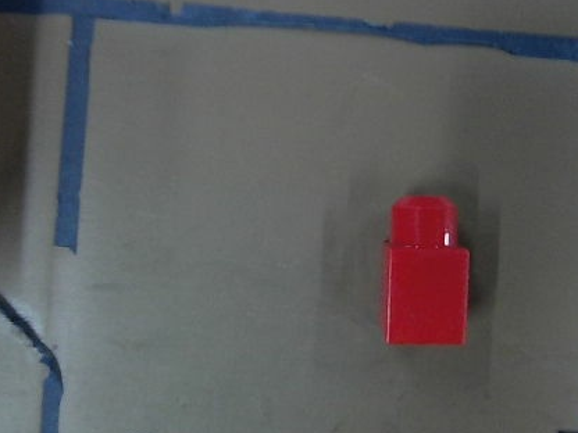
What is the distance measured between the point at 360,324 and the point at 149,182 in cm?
11.0

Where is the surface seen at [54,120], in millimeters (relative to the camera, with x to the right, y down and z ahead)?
(-101, -42, 281)

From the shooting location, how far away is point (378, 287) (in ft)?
0.915

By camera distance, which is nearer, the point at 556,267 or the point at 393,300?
the point at 393,300

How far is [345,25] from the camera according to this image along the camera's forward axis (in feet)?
0.892

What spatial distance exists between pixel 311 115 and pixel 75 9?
0.110 meters

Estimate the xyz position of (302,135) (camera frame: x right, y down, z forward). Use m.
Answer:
(0.006, -0.035, 0.276)

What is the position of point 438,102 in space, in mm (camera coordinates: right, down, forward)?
(63, -49, 272)

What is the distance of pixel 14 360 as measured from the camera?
0.948 feet

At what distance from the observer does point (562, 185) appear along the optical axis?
27.2 centimetres

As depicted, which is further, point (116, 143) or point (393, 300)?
point (116, 143)

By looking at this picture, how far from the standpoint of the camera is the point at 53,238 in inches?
11.20

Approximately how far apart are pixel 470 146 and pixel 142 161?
0.140m

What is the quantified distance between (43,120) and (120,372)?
0.115 metres

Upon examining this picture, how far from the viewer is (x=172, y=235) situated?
282mm

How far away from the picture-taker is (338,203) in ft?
0.909

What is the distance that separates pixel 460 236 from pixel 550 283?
4.4cm

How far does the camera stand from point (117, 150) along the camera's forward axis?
0.280m

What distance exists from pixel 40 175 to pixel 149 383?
10.3 cm

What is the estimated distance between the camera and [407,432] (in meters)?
0.283
